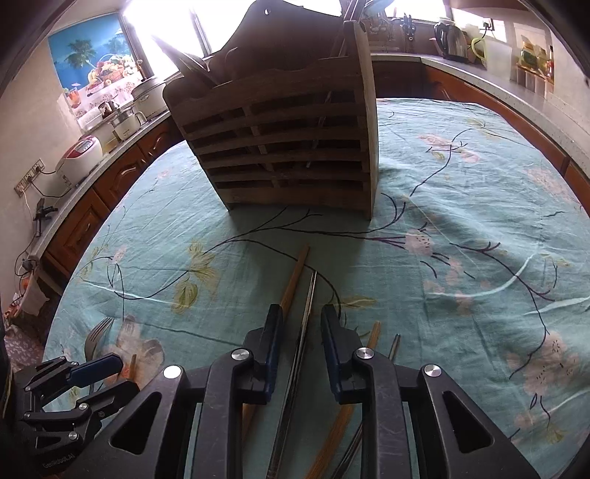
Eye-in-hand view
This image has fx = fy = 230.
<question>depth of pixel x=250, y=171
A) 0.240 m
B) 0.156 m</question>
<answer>B) 0.156 m</answer>
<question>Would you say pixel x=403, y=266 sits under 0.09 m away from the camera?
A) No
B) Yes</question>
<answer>A) No</answer>
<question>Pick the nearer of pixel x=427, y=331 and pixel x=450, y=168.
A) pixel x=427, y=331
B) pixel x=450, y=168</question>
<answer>A) pixel x=427, y=331</answer>
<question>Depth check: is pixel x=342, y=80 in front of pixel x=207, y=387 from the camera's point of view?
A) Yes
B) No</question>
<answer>B) No</answer>
